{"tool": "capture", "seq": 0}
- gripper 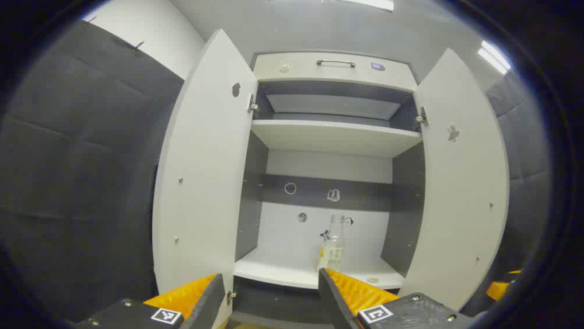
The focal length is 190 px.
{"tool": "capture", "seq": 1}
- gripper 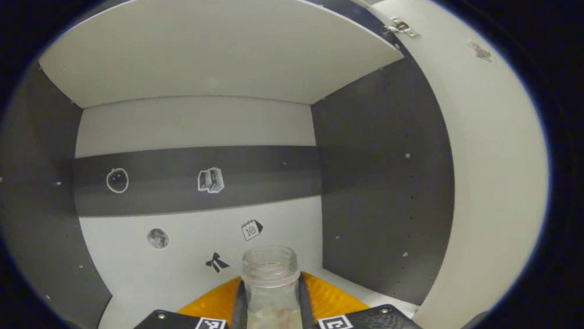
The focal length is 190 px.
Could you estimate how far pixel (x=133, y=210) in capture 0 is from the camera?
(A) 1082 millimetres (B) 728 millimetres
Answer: (B)
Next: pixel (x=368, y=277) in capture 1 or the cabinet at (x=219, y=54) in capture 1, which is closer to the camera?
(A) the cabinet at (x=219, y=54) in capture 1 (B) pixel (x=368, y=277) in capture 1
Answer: (A)
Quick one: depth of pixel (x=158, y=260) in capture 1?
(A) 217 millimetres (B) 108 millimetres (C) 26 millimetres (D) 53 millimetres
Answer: (A)
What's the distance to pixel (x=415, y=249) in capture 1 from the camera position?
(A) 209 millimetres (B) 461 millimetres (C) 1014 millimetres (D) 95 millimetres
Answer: (A)
